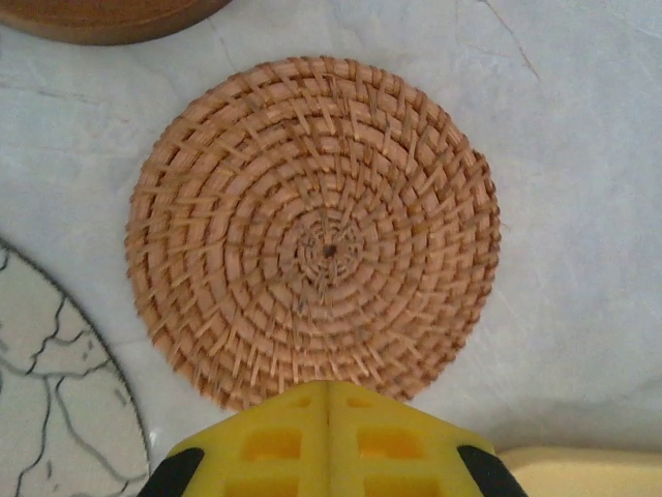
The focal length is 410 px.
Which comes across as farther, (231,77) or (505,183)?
(505,183)

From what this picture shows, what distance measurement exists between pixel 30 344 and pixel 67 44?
79 mm

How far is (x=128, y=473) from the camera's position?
0.396 feet

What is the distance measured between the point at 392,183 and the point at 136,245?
0.072 meters

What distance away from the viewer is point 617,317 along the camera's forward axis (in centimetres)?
14.0

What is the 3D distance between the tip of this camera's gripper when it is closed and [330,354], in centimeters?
2.8

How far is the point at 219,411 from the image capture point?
0.122 meters

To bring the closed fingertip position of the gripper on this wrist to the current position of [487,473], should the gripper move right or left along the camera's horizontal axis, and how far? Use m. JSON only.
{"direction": "right", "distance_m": 0.022}

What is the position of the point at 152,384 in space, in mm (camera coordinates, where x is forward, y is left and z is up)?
(118, 51, -39)

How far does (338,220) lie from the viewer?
0.116 metres

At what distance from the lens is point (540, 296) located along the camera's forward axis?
0.440 feet

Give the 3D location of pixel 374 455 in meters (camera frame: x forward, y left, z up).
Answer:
(0.072, -0.009, -0.036)

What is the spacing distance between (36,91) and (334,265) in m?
0.089

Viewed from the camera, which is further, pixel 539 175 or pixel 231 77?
pixel 539 175

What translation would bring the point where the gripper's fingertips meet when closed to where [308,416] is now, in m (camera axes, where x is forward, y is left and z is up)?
(-0.020, 0.004, 0.005)

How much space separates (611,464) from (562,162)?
0.103 metres

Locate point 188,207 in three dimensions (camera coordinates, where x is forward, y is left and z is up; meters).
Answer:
(0.108, 0.036, 0.011)

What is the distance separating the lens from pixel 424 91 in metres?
0.117

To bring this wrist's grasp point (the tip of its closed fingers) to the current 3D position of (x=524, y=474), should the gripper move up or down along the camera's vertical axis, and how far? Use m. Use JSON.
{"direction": "down", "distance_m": 0.038}

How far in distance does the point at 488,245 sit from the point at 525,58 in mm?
57

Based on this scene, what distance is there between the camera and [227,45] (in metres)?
0.106

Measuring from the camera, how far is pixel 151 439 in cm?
12.1

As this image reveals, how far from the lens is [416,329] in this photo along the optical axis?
0.124 metres

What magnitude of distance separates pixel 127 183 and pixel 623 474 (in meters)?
0.193

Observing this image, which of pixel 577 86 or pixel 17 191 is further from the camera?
pixel 577 86
